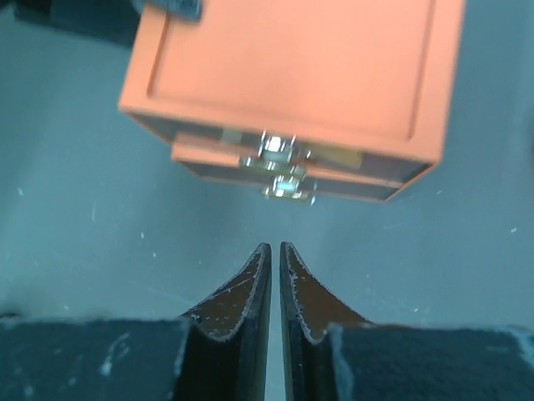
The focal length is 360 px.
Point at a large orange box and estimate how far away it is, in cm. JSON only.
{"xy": [324, 71], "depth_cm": 18.2}
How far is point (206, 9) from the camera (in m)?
0.193
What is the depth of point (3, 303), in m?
0.327
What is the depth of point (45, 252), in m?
0.332
